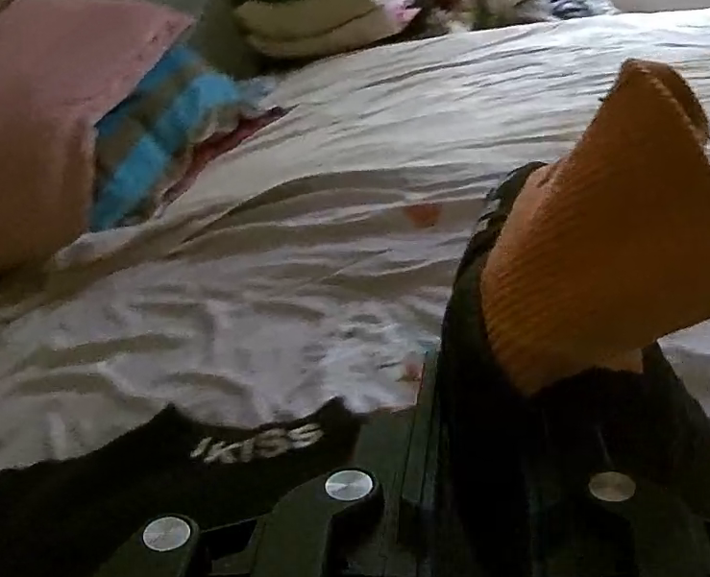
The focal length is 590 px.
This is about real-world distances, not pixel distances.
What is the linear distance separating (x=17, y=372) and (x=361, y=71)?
1.117m

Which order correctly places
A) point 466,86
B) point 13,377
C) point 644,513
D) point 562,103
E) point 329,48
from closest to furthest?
point 644,513
point 13,377
point 562,103
point 466,86
point 329,48

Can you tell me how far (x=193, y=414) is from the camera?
45.1 cm

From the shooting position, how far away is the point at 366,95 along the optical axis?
1.187 m

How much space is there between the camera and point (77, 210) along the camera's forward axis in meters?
0.732

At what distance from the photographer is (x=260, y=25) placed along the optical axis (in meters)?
1.753

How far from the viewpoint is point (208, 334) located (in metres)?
0.539

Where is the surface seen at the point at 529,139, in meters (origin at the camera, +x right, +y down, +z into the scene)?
(0.231, -0.198, 0.744)

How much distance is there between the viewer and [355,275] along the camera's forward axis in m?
0.558

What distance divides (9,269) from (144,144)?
11.09 inches

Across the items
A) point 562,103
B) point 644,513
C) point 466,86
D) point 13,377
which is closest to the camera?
point 644,513

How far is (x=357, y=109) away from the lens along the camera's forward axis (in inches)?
43.69

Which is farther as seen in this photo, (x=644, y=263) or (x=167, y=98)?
(x=167, y=98)

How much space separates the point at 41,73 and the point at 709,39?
4.176ft

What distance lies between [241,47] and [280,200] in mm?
1282

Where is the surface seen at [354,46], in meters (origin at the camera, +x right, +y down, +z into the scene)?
(-0.022, -0.740, 1.717)

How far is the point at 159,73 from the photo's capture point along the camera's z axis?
929 millimetres

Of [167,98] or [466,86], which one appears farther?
[466,86]

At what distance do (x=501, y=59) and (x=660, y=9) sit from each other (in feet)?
5.382

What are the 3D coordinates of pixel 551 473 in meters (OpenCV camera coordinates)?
(0.028, 0.028, 0.081)

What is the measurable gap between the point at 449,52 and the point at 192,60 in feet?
2.220

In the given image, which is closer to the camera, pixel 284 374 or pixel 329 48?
pixel 284 374

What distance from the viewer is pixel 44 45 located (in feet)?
2.782
